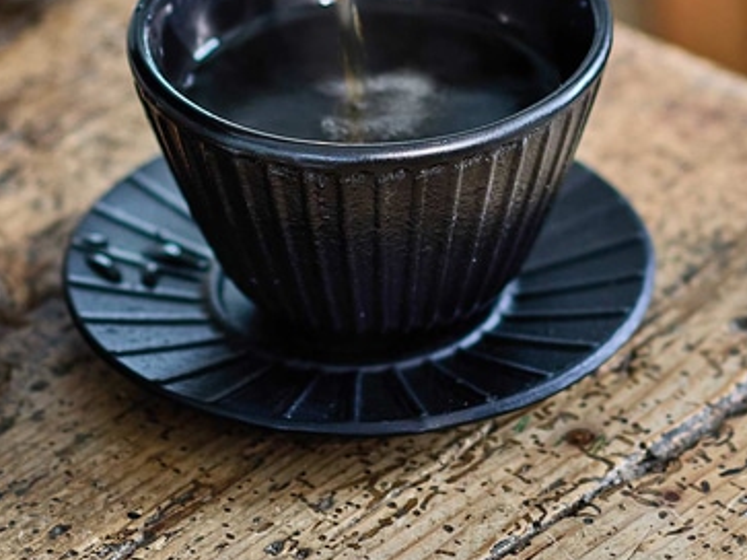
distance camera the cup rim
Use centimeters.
43.2
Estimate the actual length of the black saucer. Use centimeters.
10.1
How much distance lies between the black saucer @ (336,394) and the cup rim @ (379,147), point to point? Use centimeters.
5.4
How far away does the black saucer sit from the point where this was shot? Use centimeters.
46.4
